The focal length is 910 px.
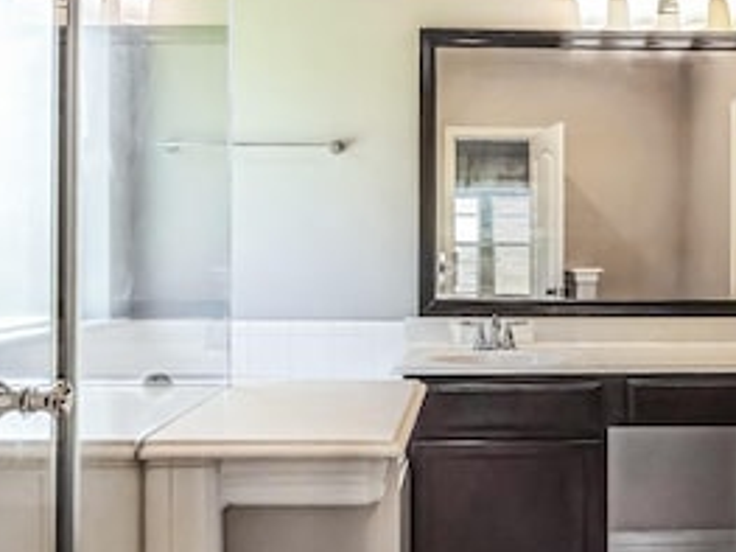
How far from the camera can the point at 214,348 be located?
2111mm

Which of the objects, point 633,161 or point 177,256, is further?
point 633,161

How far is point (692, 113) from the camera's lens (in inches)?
115

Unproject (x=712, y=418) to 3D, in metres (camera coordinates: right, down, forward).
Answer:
(1.00, 0.41, 2.51)

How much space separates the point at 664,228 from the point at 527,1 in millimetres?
885

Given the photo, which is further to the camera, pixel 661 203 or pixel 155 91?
pixel 661 203

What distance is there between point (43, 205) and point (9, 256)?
126 millimetres

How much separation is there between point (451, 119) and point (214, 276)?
1058 mm

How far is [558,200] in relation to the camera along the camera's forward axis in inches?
117

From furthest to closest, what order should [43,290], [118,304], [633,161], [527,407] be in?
[633,161] → [527,407] → [118,304] → [43,290]

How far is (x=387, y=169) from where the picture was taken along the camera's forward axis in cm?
302

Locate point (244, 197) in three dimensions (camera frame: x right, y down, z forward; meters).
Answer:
(-0.39, -0.26, 3.06)

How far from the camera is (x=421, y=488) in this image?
8.23 feet

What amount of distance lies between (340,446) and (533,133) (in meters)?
2.05

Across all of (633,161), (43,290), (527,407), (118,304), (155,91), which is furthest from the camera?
(633,161)

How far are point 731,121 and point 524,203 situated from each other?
75 cm

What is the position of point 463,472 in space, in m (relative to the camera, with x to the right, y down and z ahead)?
(0.27, 0.54, 2.49)

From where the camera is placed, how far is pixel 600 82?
2971 millimetres

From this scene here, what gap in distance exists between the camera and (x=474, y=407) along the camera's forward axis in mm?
2498

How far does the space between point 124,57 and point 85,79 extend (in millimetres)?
378

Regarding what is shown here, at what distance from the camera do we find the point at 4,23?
4.96 feet

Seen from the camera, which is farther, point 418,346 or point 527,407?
point 418,346

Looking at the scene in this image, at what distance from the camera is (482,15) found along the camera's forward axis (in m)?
2.99
